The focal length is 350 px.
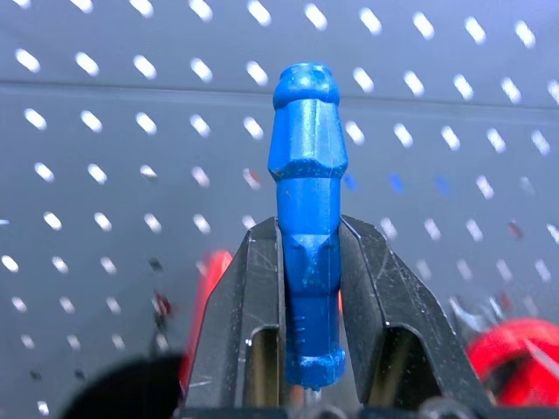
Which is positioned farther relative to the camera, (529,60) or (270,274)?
(529,60)

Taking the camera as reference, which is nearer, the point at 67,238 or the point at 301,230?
the point at 301,230

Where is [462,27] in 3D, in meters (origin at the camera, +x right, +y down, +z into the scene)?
(0.092, -0.092, 0.170)

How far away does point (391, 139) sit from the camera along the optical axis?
0.598ft

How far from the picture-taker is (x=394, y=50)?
171 mm

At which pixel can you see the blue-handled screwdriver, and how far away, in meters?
[307, 192], 0.089 meters

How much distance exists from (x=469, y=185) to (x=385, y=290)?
0.15 meters

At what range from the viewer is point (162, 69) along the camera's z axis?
16.6 cm

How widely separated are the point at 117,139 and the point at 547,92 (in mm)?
227

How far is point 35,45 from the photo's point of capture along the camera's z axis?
0.16 metres

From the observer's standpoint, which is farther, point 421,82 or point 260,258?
point 421,82

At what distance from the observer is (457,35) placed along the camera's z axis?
17.1 centimetres

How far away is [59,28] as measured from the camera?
15.8 cm

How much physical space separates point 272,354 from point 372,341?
1.9 centimetres

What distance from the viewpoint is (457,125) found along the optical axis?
7.18 inches

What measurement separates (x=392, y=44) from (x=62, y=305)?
0.23 m

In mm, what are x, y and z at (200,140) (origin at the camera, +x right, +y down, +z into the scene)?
(-40, -36, 177)

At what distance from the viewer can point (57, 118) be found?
0.551 ft
